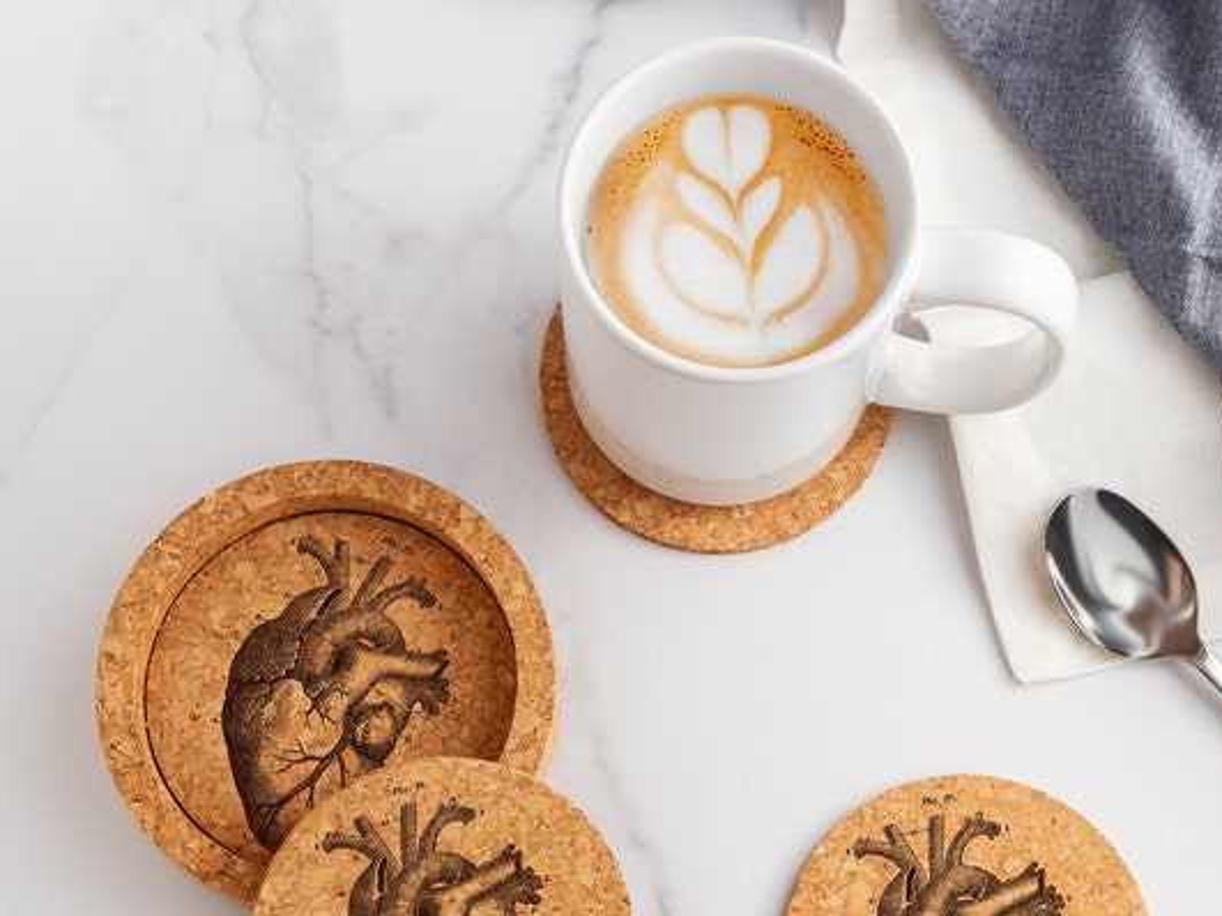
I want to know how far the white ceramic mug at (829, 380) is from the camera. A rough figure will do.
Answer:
Roughly 567 millimeters
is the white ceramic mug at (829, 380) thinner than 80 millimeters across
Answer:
No
